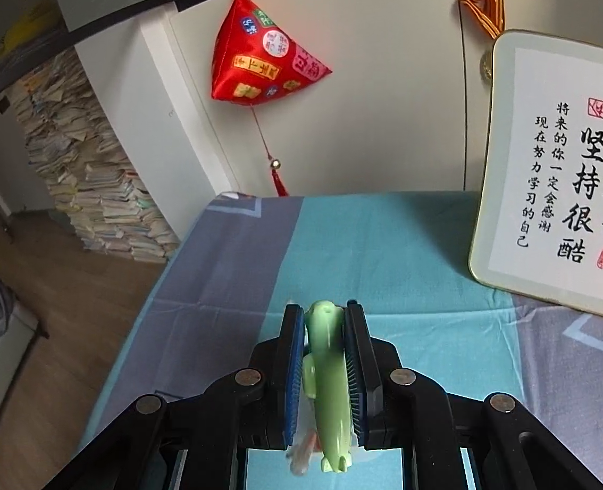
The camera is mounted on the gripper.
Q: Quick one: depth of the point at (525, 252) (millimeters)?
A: 252 mm
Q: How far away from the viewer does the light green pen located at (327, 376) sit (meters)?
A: 0.113 m
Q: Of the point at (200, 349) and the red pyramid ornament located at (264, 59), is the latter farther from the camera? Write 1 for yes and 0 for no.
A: 1
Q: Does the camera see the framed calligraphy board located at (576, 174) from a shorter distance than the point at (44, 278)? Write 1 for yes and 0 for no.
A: 1
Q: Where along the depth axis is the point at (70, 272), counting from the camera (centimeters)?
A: 147.4 cm
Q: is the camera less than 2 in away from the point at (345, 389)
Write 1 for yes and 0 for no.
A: 0
